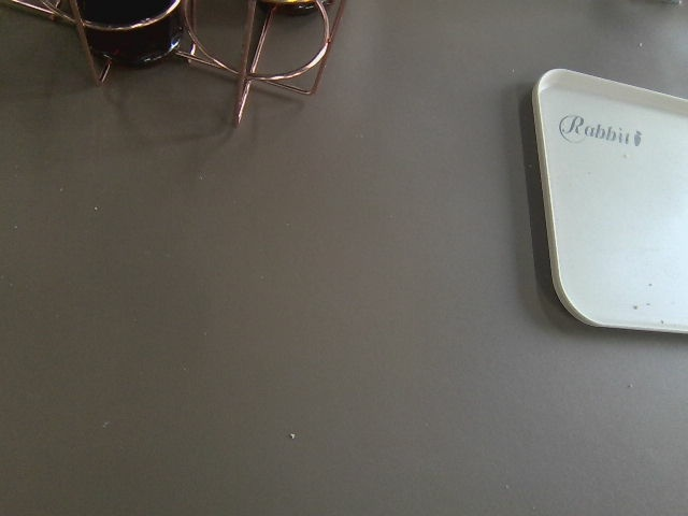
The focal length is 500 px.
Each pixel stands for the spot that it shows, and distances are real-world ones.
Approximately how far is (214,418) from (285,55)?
0.836ft

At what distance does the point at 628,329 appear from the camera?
0.377 m

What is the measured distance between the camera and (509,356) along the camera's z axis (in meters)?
0.342

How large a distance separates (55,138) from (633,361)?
42.2 cm

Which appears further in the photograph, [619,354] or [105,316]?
[619,354]

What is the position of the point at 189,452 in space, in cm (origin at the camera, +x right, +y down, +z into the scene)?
(-8.4, 10.4, 27.1)

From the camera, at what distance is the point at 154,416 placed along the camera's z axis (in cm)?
27.2

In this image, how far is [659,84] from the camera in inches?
18.64

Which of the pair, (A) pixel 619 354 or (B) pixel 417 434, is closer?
(B) pixel 417 434

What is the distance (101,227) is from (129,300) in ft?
0.156

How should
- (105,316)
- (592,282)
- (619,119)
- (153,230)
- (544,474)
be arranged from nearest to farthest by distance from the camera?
(105,316)
(153,230)
(544,474)
(592,282)
(619,119)

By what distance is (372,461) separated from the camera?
0.973ft

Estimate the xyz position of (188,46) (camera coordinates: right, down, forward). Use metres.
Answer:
(-0.107, -0.147, 0.343)

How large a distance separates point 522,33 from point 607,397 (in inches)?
12.27

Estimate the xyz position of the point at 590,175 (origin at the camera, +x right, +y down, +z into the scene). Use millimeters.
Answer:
(203, -70, 412)

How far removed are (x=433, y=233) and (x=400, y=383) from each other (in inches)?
4.25

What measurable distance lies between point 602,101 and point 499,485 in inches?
13.22

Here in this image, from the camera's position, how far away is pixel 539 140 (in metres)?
0.396

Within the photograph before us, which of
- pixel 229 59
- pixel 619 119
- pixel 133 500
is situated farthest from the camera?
pixel 619 119

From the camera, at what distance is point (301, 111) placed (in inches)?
13.98

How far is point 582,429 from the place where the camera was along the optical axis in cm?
34.1

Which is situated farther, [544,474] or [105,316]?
[544,474]

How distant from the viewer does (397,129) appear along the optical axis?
0.373 m
